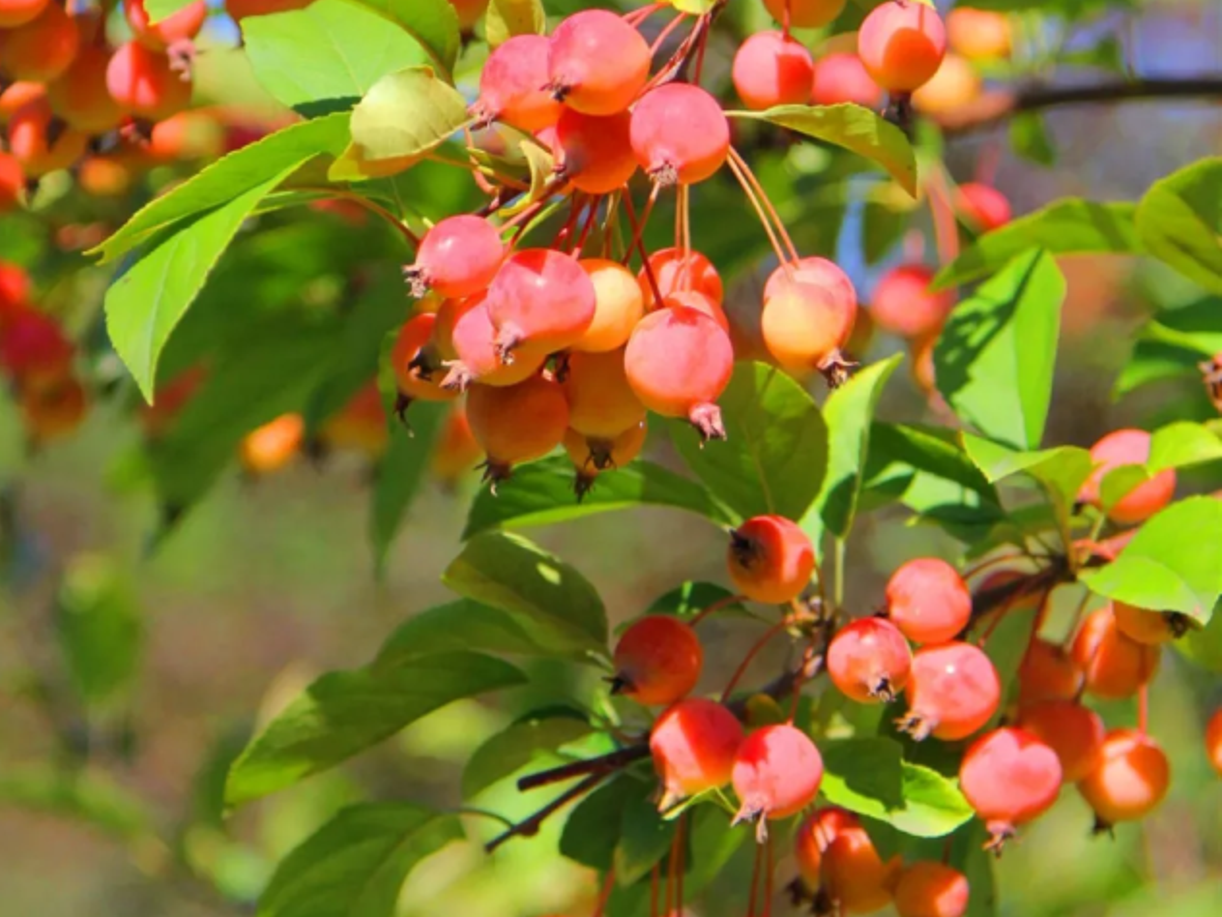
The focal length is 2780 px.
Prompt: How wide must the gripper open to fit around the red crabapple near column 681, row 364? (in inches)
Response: It measures about 0.6 in.

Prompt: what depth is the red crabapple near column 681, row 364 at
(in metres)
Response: 0.381 m from the camera.

